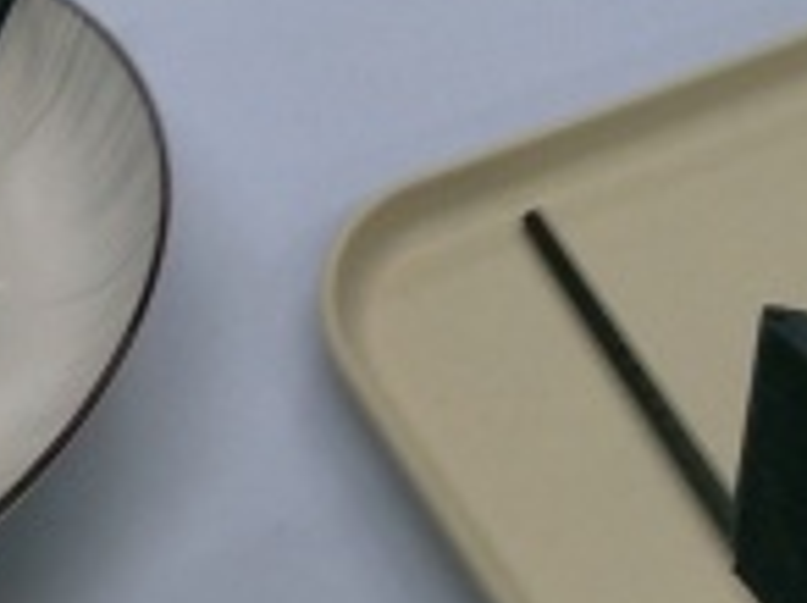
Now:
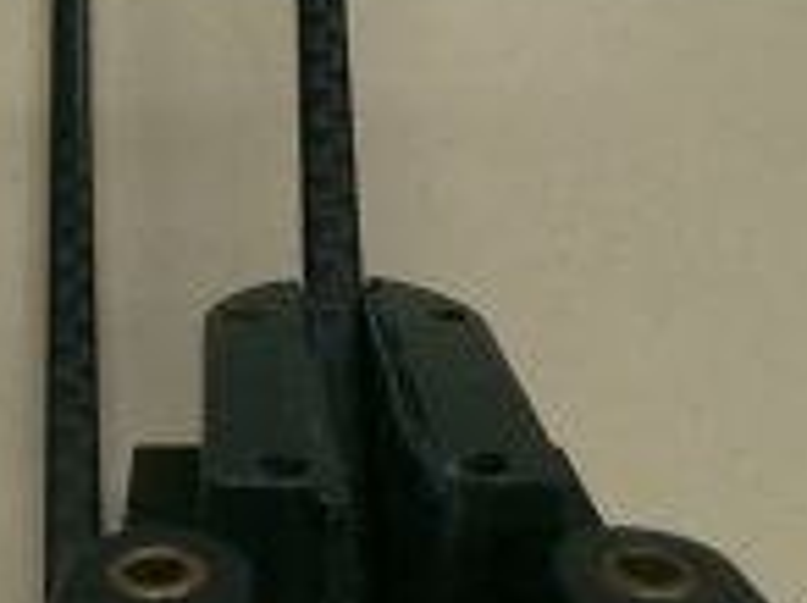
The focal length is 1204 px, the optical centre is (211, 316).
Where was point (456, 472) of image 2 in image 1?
on the gripper
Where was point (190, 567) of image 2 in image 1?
on the gripper
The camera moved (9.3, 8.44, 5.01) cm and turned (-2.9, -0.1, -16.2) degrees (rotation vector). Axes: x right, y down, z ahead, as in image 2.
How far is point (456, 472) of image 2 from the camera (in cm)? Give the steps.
Same point in image 1: it moves with the camera, so can't triangulate
Depth by eye ≈ 7.3 cm
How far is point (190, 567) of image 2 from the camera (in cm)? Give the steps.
Same point in image 1: it moves with the camera, so can't triangulate
Depth by eye ≈ 6.9 cm
